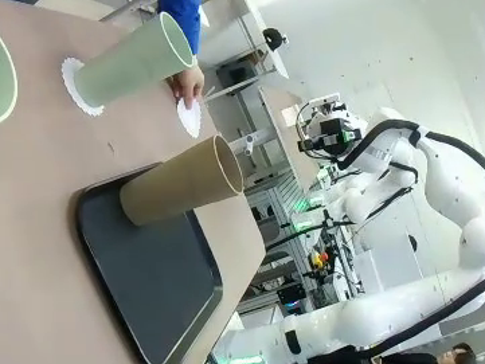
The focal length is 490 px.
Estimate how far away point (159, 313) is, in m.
0.66
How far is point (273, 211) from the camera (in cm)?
273.0
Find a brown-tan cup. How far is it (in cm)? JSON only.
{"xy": [203, 176], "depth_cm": 60.1}
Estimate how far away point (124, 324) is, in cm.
56.6
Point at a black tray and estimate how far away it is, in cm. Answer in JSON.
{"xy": [159, 273], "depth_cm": 69.3}
